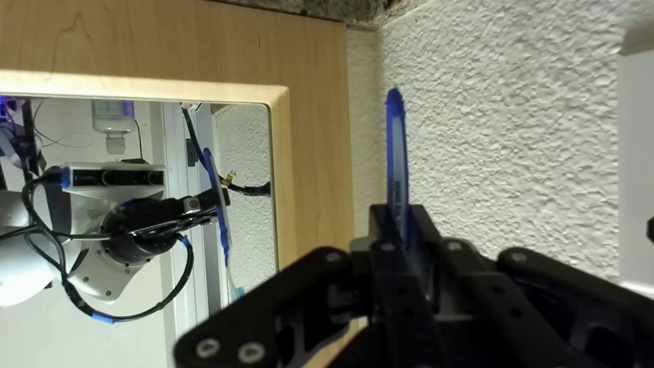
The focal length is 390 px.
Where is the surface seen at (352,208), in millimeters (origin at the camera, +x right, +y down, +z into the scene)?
(21, 20, 310)

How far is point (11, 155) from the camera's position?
1.235m

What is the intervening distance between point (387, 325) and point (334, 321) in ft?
0.139

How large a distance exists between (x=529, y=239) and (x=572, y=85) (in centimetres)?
9.1

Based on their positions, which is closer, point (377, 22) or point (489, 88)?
point (489, 88)

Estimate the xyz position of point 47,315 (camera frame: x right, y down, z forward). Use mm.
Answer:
(-1109, 523, 1545)

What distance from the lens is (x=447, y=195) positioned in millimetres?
285

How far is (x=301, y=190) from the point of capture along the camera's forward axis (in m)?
0.290

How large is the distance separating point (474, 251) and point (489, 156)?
0.485 feet

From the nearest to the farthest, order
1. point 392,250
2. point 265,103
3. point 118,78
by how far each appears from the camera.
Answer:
1. point 392,250
2. point 118,78
3. point 265,103

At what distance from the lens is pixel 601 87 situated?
199 millimetres

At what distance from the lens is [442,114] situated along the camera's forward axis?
0.288 m

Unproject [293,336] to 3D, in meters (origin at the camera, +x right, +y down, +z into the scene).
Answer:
(-0.009, 0.040, 0.102)

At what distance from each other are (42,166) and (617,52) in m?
1.652

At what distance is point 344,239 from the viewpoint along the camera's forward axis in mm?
307

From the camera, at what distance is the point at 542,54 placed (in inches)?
8.86

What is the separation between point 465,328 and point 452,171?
20.1 centimetres

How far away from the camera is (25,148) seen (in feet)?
4.281

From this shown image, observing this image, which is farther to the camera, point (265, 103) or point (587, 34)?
point (265, 103)

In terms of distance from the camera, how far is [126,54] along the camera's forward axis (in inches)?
9.39

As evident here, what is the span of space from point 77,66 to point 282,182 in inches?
5.70

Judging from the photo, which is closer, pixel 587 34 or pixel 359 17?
pixel 587 34

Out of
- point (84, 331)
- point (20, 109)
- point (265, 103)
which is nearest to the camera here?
point (265, 103)
